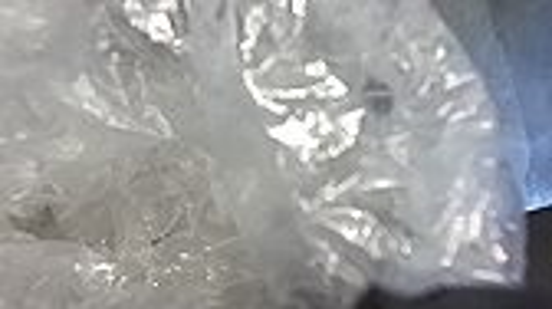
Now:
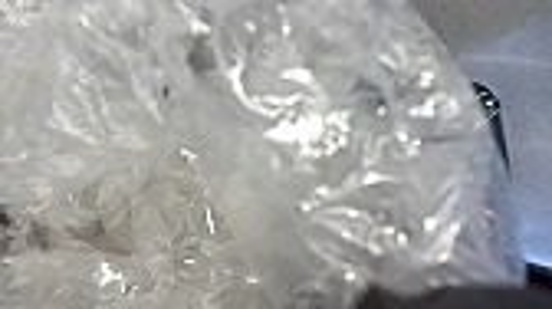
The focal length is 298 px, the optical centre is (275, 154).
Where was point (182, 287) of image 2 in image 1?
out of view
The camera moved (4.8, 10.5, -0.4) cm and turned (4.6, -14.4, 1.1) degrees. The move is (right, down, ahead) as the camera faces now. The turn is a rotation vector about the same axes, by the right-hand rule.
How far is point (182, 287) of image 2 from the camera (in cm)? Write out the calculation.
Match in image 1: out of view, so can't triangulate
Depth ≈ 16.1 cm
